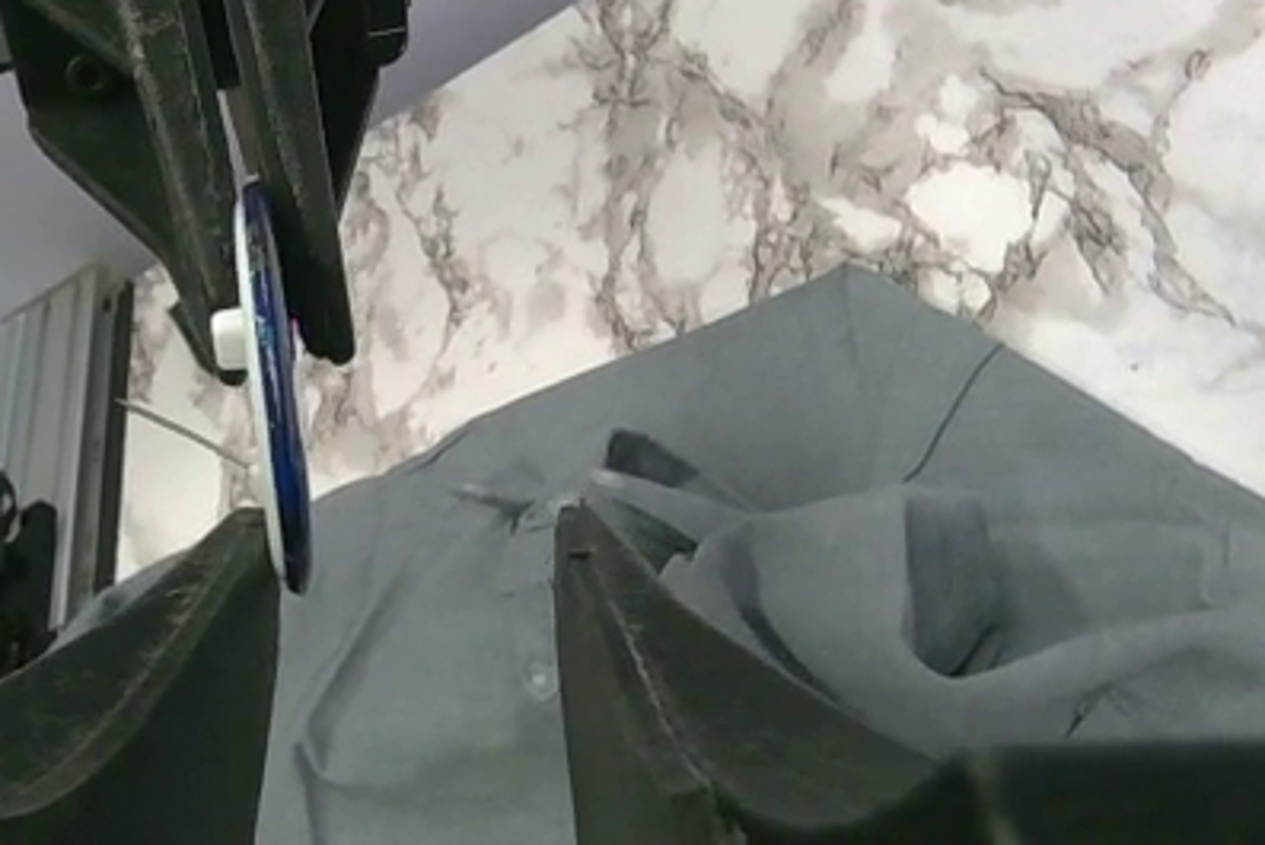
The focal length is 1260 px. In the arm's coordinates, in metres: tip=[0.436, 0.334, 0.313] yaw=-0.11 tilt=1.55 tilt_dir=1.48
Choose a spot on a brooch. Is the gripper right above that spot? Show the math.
Brooch: pixel (266, 361)
Going straight down, the gripper lands at: (416, 532)
Offset right in the image ≈ 0.005 m (as if seen from straight overhead; perspective puts the point's pixel left of the landing spot)
Offset up in the image ≈ -0.001 m
Image right, in the arm's axes = (cos(yaw), sin(yaw)) = (cos(-0.11), sin(-0.11)) = (0.994, -0.110)
Image up, in the arm's axes = (-sin(yaw), cos(yaw)) = (0.110, 0.994)
Move = offset right * image right + offset up * image up = 0.005 * (0.994, -0.110) + (-0.001) * (0.110, 0.994) = (0.005, -0.002) m
Target = tip + move = (0.436, 0.334) + (0.005, -0.002) = (0.441, 0.332) m
Length of the move = sqrt(0.005^2 + (-0.002)^2) = 0.005 m
Lined up (within 0.02 m)? 0.005 < 0.02, so yes
